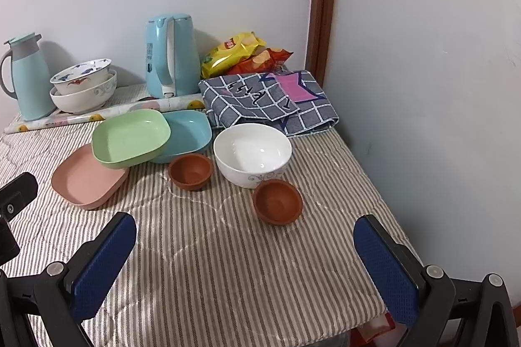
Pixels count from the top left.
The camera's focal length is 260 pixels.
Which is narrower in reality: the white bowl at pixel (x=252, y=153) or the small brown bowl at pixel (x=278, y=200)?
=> the small brown bowl
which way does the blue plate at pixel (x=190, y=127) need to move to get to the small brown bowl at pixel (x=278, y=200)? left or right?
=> right
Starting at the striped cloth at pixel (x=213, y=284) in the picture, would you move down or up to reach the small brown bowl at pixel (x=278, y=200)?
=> up
